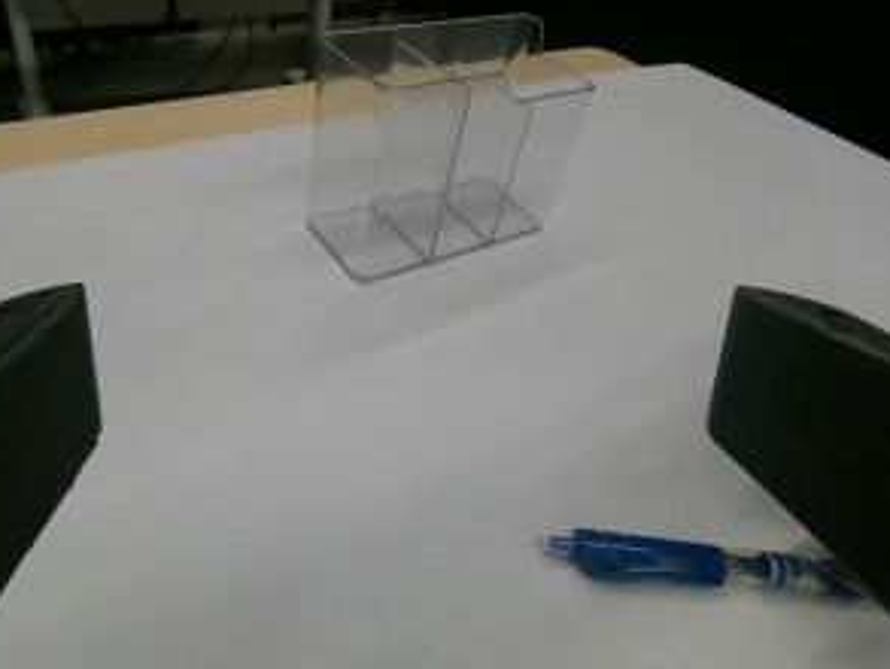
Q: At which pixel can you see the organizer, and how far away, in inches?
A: (448, 147), 12 inches
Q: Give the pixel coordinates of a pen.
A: (691, 564)
